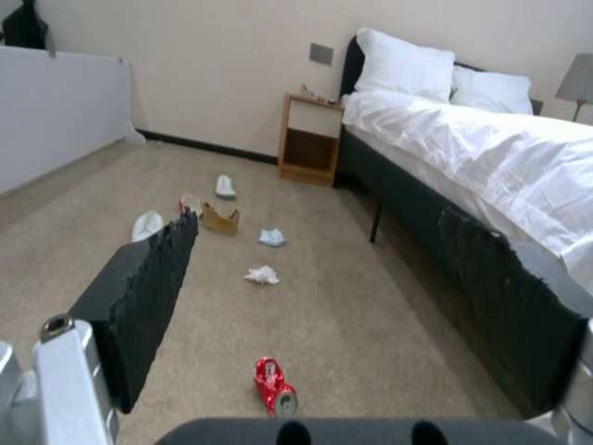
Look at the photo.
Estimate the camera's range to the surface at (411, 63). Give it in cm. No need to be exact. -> 213 centimeters.
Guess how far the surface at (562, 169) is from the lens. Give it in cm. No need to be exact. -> Its depth is about 62 centimeters.
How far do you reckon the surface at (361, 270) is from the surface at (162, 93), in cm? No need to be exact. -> Just about 181 centimeters.
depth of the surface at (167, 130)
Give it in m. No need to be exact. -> Close to 2.30 meters.
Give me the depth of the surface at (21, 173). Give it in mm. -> About 1225 millimeters from the camera.
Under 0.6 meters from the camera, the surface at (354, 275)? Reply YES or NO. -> NO.
